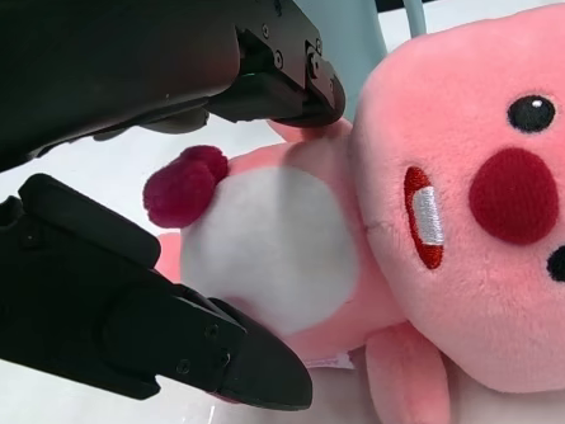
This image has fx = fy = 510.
Query: Is point (36, 131) nearer to the point the photo was taken from than point (436, 284)?
Result: Yes.
Query: How much distance separates the camera from point (441, 302) in cm? Round it. Tell me briefly.
Result: Along the camera's viewing axis, point (441, 302) is 13 cm out.
Query: In this picture, how far from the camera is point (525, 272) in cm? Round it. Tell me briefly.
Result: The distance between the lens and point (525, 272) is 12 cm.
Query: how about point (268, 203), is it farther than 6.8 cm from the camera
Result: Yes.
